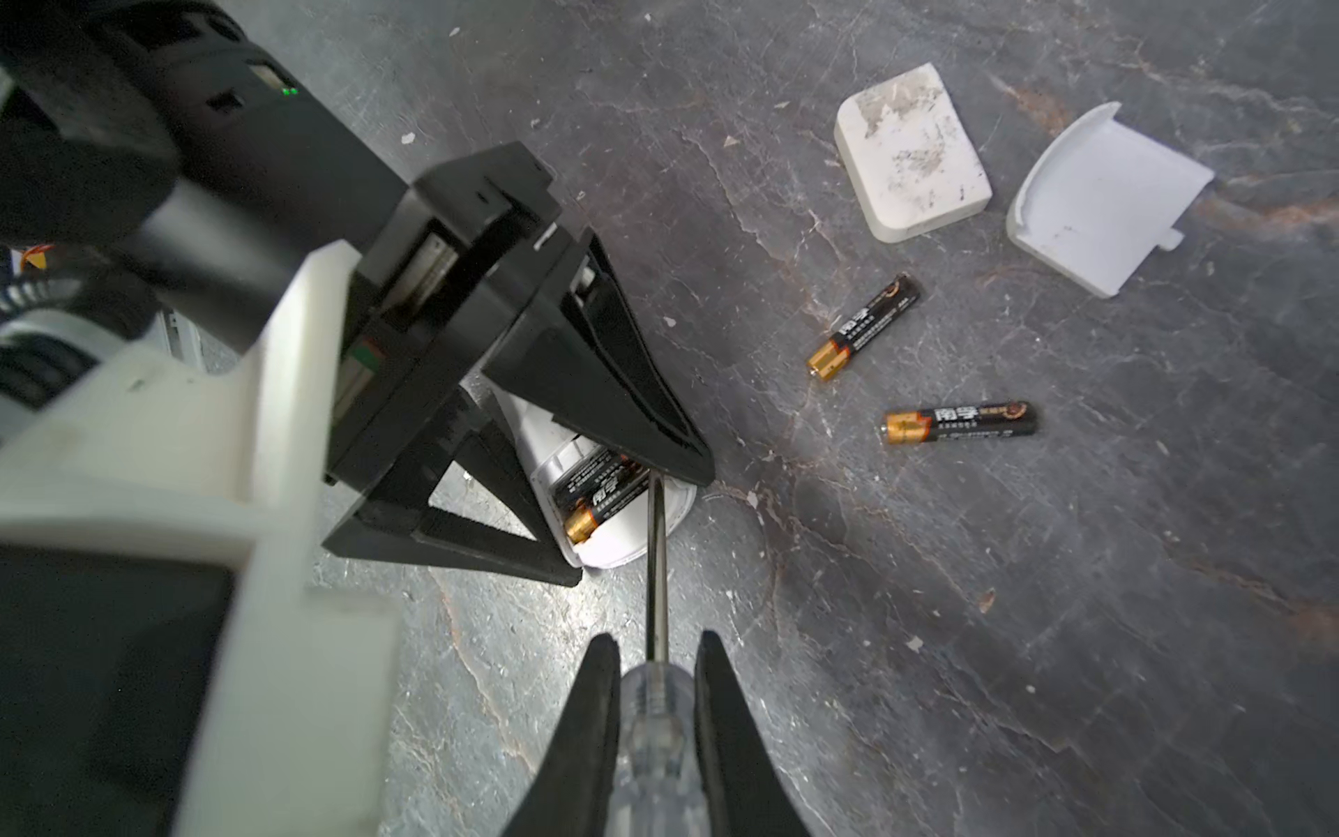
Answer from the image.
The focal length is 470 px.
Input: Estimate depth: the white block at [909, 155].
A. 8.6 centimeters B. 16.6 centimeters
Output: B
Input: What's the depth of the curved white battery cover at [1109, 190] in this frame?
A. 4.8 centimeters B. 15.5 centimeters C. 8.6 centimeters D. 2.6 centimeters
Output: B
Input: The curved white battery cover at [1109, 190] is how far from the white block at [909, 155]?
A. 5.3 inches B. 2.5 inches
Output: B
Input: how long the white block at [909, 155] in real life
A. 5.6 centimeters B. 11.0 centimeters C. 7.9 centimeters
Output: A
